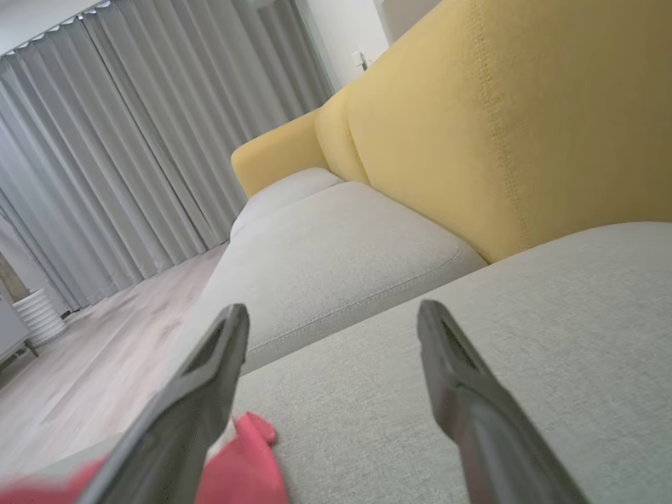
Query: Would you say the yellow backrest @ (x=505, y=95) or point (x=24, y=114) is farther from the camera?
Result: point (x=24, y=114)
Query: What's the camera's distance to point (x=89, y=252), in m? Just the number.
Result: 3.60
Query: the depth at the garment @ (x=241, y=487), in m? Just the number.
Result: 0.24
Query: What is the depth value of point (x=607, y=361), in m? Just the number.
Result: 0.26
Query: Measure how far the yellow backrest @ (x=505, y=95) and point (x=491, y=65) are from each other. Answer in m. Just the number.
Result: 0.04
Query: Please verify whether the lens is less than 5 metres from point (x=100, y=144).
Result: yes
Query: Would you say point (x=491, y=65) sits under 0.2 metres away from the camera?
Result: no
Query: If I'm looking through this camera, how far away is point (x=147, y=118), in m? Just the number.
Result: 3.44
